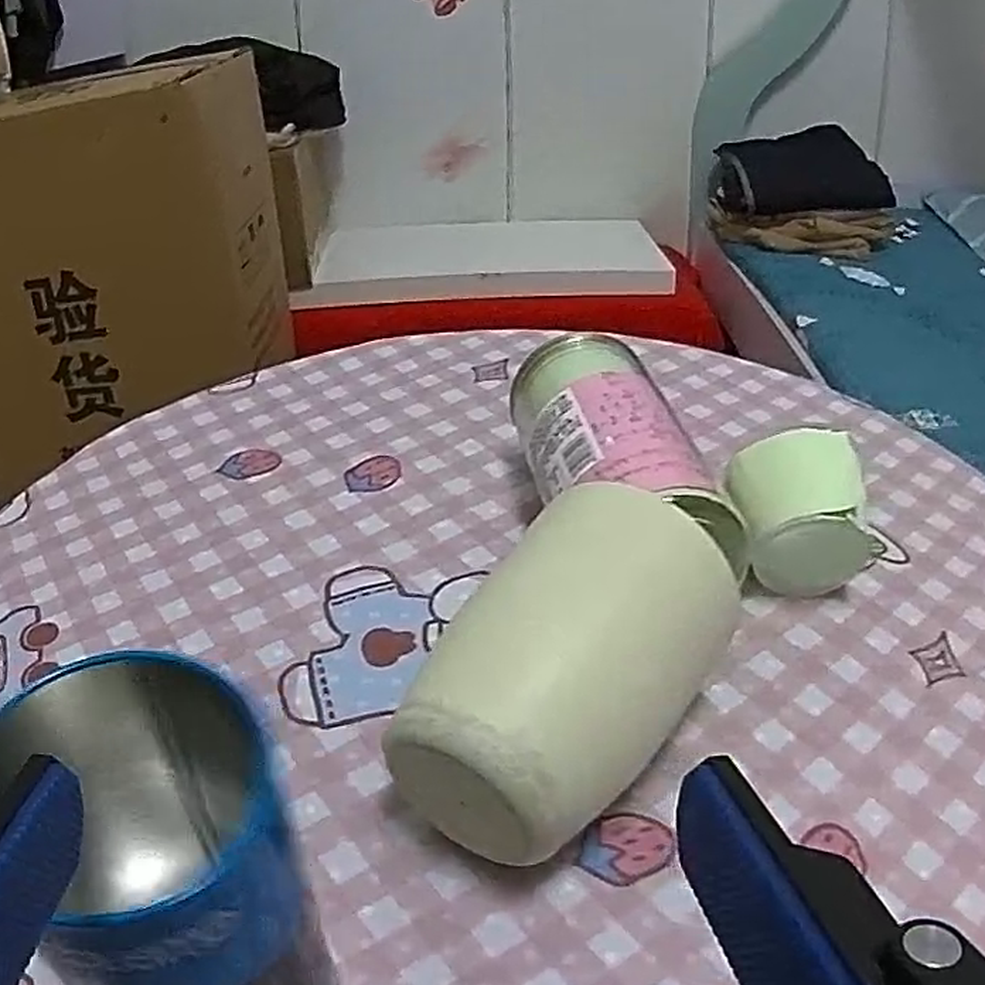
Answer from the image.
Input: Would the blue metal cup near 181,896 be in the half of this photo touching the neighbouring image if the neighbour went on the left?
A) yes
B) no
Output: A)
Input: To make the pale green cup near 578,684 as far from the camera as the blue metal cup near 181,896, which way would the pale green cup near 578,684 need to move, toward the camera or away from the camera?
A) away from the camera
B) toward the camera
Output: B)
